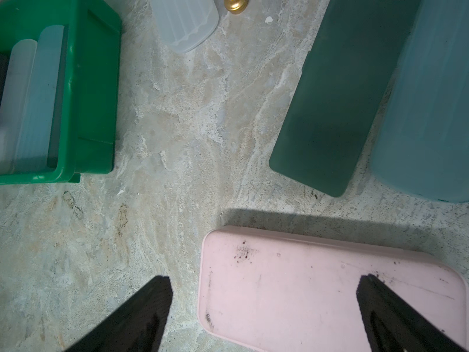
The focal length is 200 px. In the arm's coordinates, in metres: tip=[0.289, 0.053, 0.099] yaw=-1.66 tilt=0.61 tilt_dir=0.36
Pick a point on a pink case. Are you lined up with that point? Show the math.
Pink case: at (278, 301)
Going straight down, the gripper lands at: (283, 248)
Offset right in the picture ≈ -0.004 m
Offset up in the picture ≈ -0.040 m
Picture right, in the arm's axes = (cos(yaw), sin(yaw)) = (cos(-1.66), sin(-1.66)) = (-0.089, -0.996)
Picture up, in the arm's axes = (-sin(yaw), cos(yaw)) = (0.996, -0.089)
Move = offset right × picture right + offset up × picture up = -0.004 × (-0.089, -0.996) + (-0.040) × (0.996, -0.089) = (-0.039, 0.008) m
Goal = tip + move = (0.289, 0.053) + (-0.039, 0.008) = (0.250, 0.061) m
Distance to move = √((-0.039)² + 0.008²) = 0.040 m
Lined up (within 0.02 m)? 0.040 ≥ 0.02, so no
